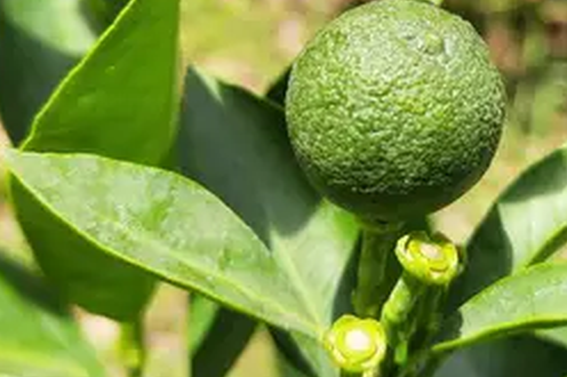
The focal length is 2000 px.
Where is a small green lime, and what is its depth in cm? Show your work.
Pixel: (394, 110)
Edges: (362, 218), (428, 3)
Size in the image = √((428 − 362)² + (218 − 3)²) = 225 px
True size ≈ 3.2 cm
Depth = focal length × true size / size in the image = 2000 × 3.2 / 225 = 28.4 cm
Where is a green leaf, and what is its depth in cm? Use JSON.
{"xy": [115, 131], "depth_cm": 29.4}
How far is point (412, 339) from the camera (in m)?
0.297
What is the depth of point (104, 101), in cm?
28.9
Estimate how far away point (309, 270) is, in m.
0.326
